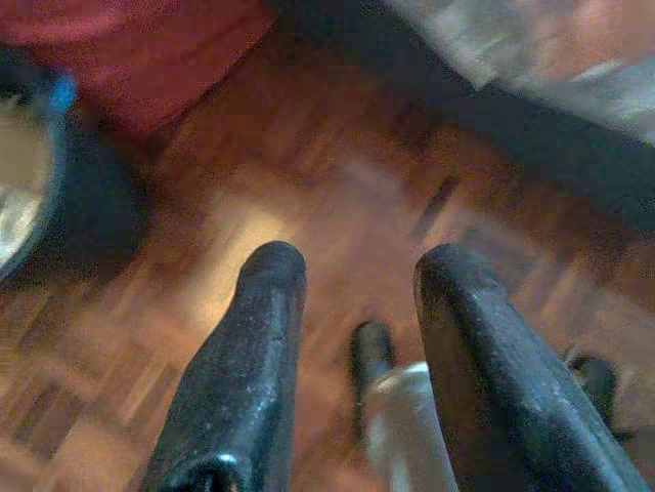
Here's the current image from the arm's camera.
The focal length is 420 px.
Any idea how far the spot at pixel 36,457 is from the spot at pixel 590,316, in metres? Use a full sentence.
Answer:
A straight line from the spot at pixel 36,457 to the spot at pixel 590,316 would be 0.840 m long.
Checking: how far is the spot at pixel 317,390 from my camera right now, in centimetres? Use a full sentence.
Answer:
The spot at pixel 317,390 has a depth from the camera of 63.0 cm.
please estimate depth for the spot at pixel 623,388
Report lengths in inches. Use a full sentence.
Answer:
Seen from the camera, the spot at pixel 623,388 lies at a depth of 23.5 in.
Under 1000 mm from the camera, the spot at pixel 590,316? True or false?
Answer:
True.
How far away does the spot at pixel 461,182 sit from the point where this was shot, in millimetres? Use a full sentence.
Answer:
The camera is separated from the spot at pixel 461,182 by 650 mm.
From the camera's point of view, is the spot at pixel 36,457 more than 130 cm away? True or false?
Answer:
False.
